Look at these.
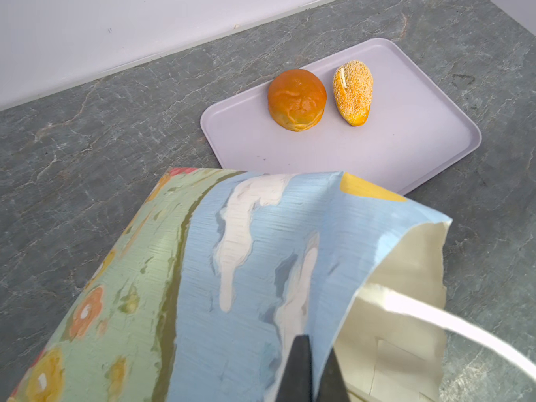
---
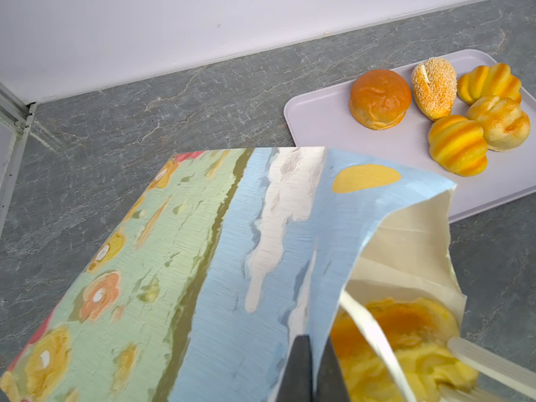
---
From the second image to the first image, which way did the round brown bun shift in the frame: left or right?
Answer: Left
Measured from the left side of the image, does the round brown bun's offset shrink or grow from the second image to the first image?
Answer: Shrink
